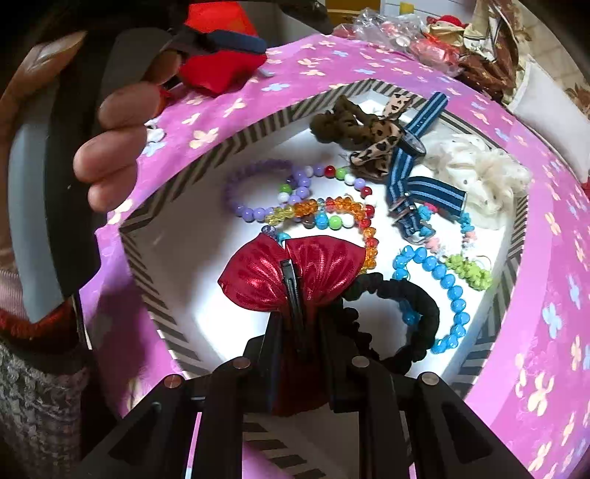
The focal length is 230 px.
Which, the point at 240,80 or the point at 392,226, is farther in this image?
the point at 240,80

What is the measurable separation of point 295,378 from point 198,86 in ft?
1.417

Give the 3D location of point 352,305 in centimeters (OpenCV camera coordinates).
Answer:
(3.3, 2.6, 13.0)

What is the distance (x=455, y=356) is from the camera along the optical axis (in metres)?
0.106

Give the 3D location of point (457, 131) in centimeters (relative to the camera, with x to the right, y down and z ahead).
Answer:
(18.4, -15.0, 18.1)

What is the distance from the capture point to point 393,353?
11.6cm

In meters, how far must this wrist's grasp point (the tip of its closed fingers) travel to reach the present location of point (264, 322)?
0.020

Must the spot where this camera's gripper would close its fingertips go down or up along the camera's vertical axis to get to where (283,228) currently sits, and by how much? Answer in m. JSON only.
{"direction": "up", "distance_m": 0.059}

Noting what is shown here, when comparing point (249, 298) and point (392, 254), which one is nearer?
point (249, 298)

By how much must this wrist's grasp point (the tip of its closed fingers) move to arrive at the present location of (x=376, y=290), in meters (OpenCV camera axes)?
(0.047, -0.019, 0.002)

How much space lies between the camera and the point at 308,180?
6.13 inches

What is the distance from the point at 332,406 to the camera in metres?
0.062

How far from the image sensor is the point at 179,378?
0.064 metres

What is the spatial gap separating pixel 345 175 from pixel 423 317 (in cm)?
11.8

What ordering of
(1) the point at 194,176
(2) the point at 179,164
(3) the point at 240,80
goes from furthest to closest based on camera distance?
(3) the point at 240,80 → (2) the point at 179,164 → (1) the point at 194,176

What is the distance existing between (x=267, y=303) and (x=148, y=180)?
0.682 feet

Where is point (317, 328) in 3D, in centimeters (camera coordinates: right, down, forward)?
(1.0, 3.2, 10.5)

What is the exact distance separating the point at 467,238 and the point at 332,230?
10.6 cm

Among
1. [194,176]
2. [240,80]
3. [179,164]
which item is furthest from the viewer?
[240,80]

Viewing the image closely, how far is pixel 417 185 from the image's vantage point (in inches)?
5.69

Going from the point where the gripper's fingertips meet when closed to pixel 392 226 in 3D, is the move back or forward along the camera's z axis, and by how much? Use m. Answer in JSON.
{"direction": "forward", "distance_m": 0.023}

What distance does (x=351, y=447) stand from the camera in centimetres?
9.4

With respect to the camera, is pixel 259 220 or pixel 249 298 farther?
pixel 259 220

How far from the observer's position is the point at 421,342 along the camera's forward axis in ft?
0.344

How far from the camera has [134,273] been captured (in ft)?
0.365

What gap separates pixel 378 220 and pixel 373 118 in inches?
4.31

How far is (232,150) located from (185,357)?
15.6cm
